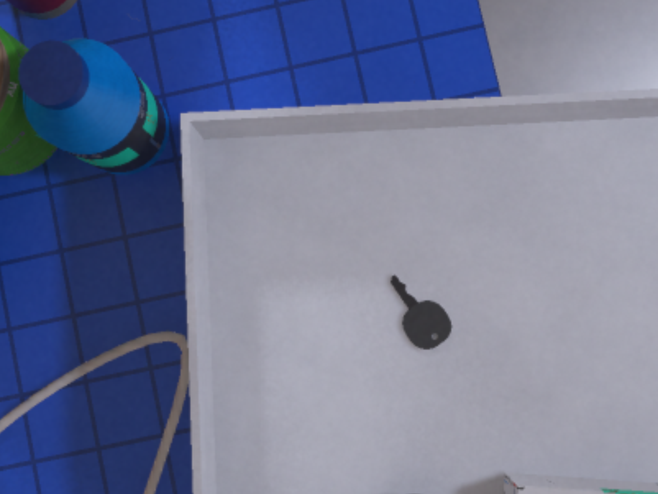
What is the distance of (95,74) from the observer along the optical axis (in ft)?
1.530

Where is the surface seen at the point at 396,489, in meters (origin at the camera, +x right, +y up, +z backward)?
(0.039, -0.143, -0.608)

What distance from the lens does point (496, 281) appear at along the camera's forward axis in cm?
61.3

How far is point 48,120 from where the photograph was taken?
47.3 centimetres

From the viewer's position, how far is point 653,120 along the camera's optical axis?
0.617 m

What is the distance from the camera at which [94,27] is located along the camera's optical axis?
0.617 m

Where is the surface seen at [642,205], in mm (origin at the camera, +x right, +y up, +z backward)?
(187, 25, -615)

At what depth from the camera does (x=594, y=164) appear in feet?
2.020

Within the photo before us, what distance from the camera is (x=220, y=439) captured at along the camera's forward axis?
1.993ft

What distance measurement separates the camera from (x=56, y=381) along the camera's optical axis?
0.605 metres
